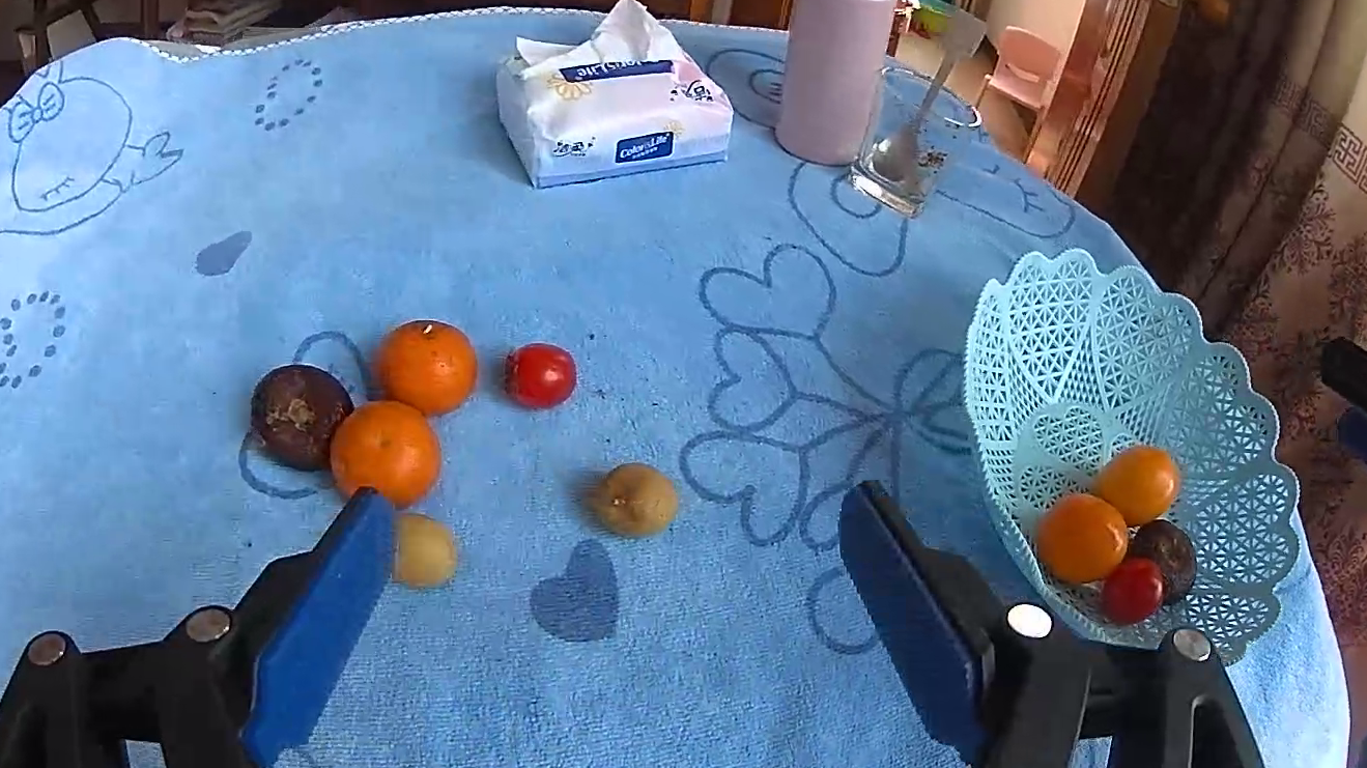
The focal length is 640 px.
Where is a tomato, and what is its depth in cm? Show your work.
Location: (539, 373)
Endpoints: (504, 376), (576, 376)
Size in pixels = 576 − 504 = 72 px
Actual size ≈ 2.8 cm
Depth = focal length × actual size ÷ size in pixels = 640 × 2.8 ÷ 72 = 24.9 cm
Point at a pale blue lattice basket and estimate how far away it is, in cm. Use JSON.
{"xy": [1089, 340], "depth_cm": 27.1}
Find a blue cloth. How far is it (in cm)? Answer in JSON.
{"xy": [519, 721], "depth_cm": 16.8}
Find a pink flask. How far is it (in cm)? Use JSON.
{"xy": [836, 39], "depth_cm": 34.5}
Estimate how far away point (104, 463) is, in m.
0.201
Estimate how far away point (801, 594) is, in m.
0.205
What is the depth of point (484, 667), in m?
0.179
